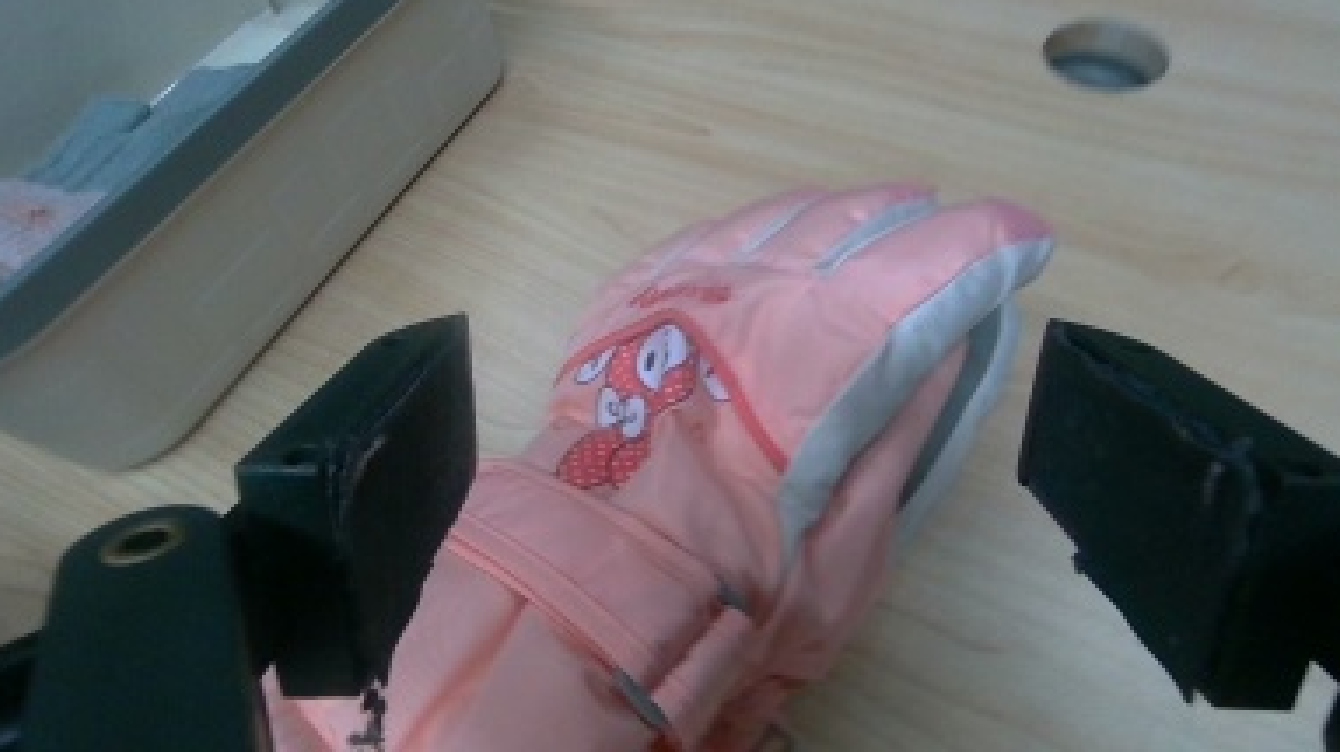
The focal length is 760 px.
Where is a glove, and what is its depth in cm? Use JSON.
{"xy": [722, 438], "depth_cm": 15.2}
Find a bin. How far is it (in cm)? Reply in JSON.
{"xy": [232, 264], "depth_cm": 26.1}
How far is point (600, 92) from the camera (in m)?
0.353
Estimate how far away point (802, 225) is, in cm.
19.1
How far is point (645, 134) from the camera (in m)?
0.333
